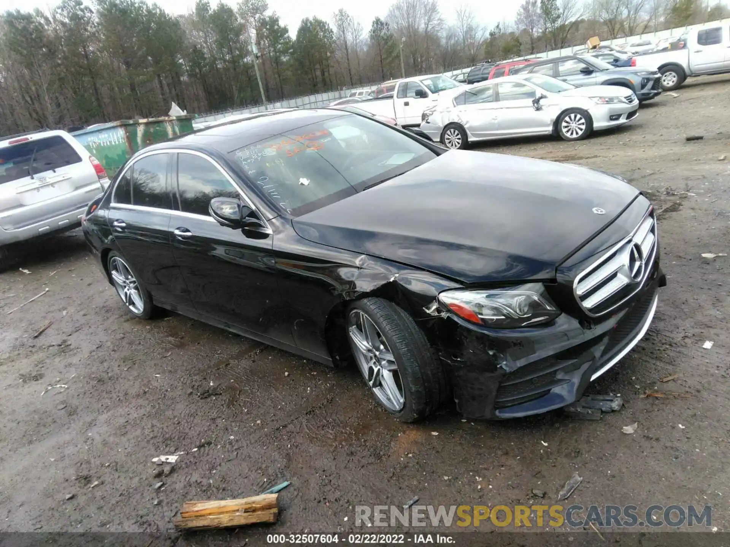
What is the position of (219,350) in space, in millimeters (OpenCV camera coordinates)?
(-1218, 648, 4320)

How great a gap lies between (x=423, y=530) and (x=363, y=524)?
0.93ft

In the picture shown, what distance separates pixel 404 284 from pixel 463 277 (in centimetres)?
31

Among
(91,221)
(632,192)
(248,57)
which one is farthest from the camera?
(248,57)

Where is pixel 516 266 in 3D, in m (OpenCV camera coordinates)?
(0.71, -0.03, 2.43)

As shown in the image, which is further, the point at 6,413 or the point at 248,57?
the point at 248,57

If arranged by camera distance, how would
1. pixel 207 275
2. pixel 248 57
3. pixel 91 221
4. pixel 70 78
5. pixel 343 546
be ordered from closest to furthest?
1. pixel 343 546
2. pixel 207 275
3. pixel 91 221
4. pixel 70 78
5. pixel 248 57

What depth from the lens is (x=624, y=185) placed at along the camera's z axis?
10.6 ft

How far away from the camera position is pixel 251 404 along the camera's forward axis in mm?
3465

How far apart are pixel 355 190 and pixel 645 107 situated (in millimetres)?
13409

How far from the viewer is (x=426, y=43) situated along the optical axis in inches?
3004

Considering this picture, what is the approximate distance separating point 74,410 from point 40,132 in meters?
5.94

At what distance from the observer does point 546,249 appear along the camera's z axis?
8.15 ft

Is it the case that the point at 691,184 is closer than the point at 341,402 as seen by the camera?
No

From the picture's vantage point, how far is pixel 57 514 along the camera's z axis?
9.30 ft

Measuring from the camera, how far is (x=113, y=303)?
5.87m

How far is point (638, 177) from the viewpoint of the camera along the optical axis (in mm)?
7000

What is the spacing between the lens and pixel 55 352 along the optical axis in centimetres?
488

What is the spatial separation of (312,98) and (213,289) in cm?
5362

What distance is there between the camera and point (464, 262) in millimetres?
2490

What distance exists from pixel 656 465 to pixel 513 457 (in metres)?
0.63

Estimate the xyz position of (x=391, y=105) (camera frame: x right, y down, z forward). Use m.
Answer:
(0.85, -5.34, 16.41)

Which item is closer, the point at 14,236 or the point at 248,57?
the point at 14,236
